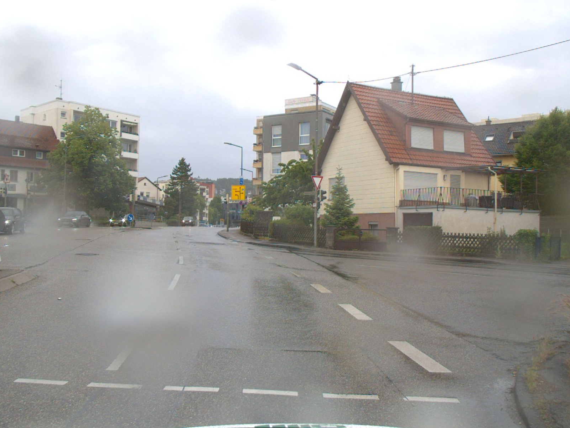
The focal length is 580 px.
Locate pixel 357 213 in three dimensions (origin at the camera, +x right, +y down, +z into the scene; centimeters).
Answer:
(424, -2, 3366)

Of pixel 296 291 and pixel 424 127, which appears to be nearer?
pixel 296 291

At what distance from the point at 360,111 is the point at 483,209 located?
8.91 metres

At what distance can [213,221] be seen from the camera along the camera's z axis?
2366 inches

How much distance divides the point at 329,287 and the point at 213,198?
1906 inches

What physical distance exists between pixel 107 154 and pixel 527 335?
218ft

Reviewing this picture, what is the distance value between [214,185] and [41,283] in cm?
4825

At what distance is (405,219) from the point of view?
30.4 meters

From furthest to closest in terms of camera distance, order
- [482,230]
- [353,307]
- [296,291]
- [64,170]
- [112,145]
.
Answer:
[112,145], [64,170], [482,230], [296,291], [353,307]

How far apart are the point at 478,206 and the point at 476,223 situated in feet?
13.2

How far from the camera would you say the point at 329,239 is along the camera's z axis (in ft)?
95.9

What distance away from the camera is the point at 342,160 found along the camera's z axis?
35128 mm

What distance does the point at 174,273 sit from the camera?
14.7m

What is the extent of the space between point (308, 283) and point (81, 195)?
60.4 m

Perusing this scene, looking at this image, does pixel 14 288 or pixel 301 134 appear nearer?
pixel 14 288

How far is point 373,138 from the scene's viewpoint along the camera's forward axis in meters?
32.6

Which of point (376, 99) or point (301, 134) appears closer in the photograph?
point (376, 99)

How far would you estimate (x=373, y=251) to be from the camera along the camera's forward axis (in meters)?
26.1

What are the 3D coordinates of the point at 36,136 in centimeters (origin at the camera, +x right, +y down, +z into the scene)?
(-3401, -1005, 7788)

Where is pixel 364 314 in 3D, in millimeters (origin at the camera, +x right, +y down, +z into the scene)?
(1297, 1555, 9442)

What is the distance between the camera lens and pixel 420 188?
103ft

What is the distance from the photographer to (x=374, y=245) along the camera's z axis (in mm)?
27668

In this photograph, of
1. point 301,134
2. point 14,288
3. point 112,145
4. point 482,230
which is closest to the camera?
point 14,288
